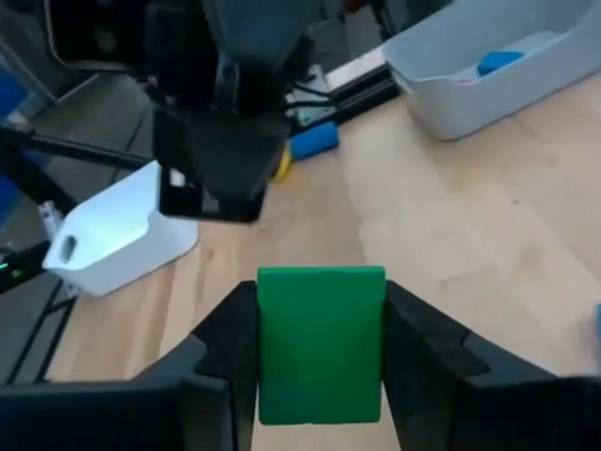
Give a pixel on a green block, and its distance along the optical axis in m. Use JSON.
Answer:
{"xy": [321, 341], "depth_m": 0.091}

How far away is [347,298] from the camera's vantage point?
9.1cm

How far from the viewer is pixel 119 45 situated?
0.171 meters

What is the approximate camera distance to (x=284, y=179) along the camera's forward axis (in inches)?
21.15

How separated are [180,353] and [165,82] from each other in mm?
138

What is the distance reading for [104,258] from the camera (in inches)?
19.61

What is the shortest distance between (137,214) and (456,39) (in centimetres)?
48.8

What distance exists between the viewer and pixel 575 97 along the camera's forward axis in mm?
400

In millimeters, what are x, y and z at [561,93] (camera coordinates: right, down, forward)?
(258, -131, 412)

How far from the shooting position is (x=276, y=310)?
90 millimetres

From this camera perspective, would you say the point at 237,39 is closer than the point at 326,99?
Yes

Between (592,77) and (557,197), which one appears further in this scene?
(592,77)

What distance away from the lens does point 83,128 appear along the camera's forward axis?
3485 millimetres

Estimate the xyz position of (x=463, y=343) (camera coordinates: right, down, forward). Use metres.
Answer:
(0.028, 0.020, 0.071)

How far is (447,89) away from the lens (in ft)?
1.289

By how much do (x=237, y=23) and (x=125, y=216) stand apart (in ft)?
1.797

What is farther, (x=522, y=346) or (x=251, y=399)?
(x=522, y=346)

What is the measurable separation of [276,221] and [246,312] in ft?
1.312
